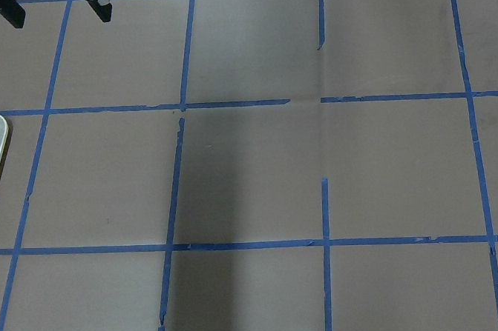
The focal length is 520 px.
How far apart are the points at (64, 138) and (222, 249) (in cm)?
33.9
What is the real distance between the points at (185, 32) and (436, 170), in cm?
50.9
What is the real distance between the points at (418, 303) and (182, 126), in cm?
46.6
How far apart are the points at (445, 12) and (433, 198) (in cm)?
34.6
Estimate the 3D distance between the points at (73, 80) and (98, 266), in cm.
34.1
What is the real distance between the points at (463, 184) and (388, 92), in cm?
19.3
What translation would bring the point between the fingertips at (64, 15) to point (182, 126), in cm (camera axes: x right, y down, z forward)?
3.9, 12.8, 33.7
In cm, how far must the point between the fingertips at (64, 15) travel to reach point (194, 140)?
36.6
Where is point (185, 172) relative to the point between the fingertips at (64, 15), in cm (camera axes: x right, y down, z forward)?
5.1, 20.0, 30.6
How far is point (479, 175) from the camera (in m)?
0.816
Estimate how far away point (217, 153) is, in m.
0.856
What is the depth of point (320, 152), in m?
0.844
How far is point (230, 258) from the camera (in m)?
0.782
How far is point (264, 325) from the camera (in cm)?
74.2
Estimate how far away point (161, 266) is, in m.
0.781
